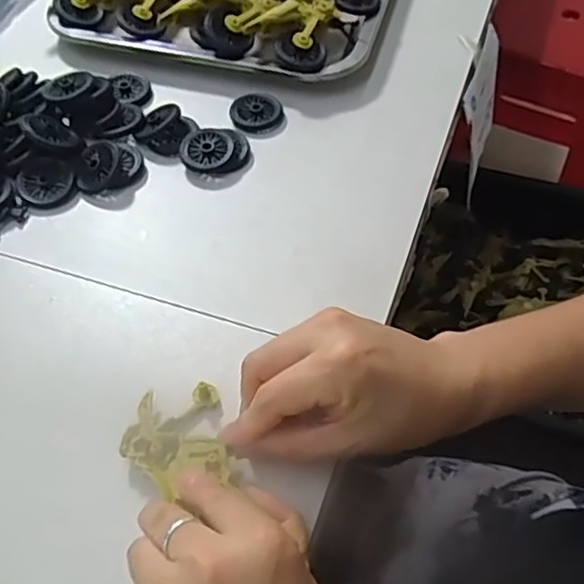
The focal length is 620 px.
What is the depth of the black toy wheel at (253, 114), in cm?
46.0
